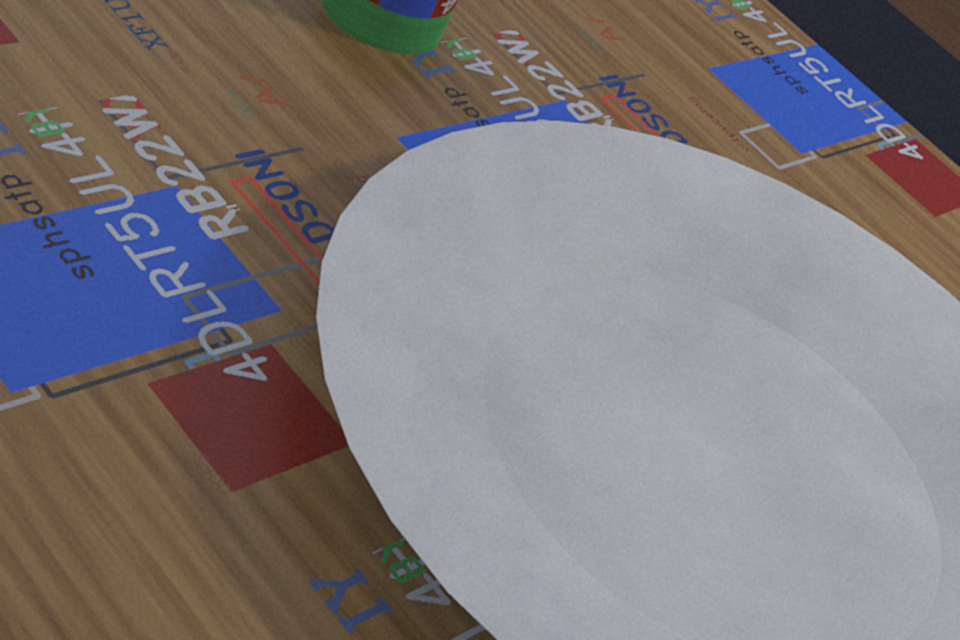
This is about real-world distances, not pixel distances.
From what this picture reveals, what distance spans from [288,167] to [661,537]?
155 mm

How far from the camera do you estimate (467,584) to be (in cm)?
35.3

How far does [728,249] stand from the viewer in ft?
1.666

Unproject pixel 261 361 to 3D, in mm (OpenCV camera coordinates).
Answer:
(-56, 11, 407)

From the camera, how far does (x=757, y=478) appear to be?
1.449ft

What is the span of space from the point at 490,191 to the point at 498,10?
0.438 feet

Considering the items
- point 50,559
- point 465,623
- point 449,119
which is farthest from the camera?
point 449,119

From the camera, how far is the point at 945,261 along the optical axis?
22.65 inches

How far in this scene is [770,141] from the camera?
59.0cm

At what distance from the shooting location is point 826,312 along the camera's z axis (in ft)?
1.657

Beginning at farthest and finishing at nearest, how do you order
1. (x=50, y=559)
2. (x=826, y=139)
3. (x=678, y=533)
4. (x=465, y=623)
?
(x=826, y=139), (x=678, y=533), (x=465, y=623), (x=50, y=559)

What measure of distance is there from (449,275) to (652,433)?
0.233 ft

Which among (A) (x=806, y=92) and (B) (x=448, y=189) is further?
(A) (x=806, y=92)

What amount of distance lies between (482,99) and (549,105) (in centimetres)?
2.7

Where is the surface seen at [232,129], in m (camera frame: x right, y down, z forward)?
(-0.073, -0.056, 0.472)

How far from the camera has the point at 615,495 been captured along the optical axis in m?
0.415

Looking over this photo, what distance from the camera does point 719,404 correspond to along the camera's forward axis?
0.459 metres

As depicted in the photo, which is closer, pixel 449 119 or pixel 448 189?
pixel 448 189

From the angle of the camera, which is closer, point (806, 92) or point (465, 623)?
point (465, 623)

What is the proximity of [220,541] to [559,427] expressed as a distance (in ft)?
0.345

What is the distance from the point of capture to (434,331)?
426 millimetres

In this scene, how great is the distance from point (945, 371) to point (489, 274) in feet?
0.497

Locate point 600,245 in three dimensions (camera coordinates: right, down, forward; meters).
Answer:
(0.037, -0.023, 0.488)
